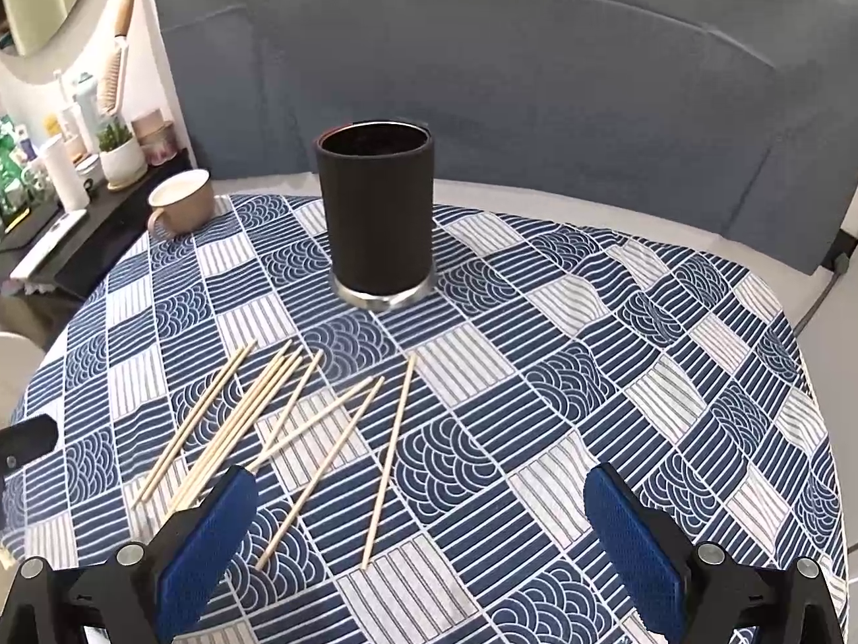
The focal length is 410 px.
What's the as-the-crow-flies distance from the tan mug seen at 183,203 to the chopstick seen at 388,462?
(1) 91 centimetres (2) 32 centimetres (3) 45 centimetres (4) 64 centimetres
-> 3
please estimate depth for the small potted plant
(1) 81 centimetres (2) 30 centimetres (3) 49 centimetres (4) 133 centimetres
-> 3
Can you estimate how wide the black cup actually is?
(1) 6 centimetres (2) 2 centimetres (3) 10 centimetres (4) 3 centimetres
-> 3
